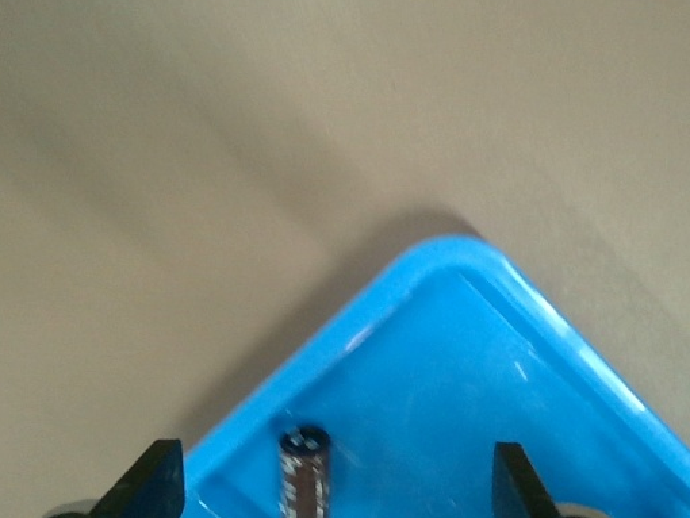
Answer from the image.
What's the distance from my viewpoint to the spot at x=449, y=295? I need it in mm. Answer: about 277mm
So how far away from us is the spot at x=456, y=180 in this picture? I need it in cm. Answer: about 26.4cm
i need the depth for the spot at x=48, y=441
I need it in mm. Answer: about 324mm
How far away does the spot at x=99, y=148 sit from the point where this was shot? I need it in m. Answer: about 0.274m
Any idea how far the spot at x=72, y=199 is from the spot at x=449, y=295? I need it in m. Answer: about 0.206m
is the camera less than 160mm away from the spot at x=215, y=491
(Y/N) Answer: N
